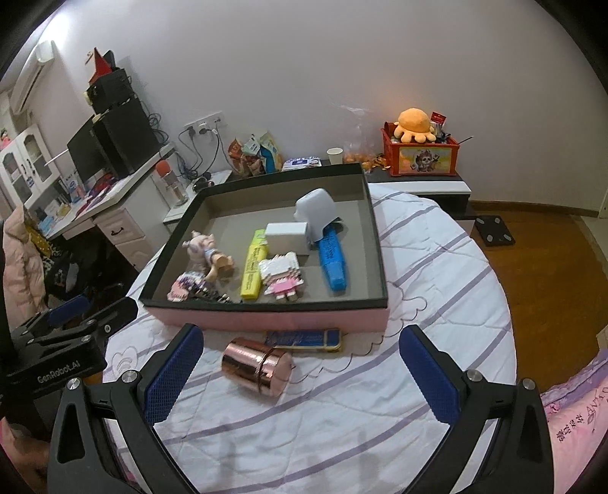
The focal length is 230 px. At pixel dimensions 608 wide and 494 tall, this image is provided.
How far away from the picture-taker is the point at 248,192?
37.9cm

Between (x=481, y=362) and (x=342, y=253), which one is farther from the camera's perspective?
(x=342, y=253)

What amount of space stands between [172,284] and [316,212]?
0.23 m

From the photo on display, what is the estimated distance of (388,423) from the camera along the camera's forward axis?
0.15 metres

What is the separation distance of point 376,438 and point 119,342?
1.191ft

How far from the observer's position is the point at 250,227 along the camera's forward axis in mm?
362

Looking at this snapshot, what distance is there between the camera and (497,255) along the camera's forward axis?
3.185ft

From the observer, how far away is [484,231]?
3.547 ft

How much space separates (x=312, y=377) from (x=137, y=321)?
10.73 inches

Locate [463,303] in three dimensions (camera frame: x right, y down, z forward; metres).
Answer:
(0.175, 0.045, 0.205)

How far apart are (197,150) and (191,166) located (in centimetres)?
12.4

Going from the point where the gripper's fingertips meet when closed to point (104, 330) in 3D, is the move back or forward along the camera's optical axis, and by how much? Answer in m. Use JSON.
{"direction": "back", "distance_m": 0.023}

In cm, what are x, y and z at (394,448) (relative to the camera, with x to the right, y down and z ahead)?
(7.8, 15.7, 13.6)

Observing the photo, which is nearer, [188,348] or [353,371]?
[188,348]

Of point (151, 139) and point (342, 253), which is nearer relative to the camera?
point (342, 253)

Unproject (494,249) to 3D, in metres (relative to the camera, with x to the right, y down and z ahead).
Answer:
(1.114, -0.063, 0.997)

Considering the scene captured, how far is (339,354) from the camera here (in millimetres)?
211

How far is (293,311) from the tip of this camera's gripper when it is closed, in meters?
0.07

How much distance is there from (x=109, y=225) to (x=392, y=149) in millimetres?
1371

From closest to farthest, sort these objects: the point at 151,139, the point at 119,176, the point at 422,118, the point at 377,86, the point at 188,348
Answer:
the point at 188,348
the point at 422,118
the point at 377,86
the point at 119,176
the point at 151,139

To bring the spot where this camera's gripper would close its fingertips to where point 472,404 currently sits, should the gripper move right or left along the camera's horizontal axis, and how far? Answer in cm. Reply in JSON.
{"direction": "right", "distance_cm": 5.4}

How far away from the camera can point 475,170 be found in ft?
3.31

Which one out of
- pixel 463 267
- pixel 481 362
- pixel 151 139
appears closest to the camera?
pixel 481 362

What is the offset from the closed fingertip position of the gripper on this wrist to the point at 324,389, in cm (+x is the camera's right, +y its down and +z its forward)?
(2.1, 8.1, 6.1)

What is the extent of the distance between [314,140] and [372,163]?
1.034 ft

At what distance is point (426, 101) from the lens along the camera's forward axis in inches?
31.56

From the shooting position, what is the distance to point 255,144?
104.6cm
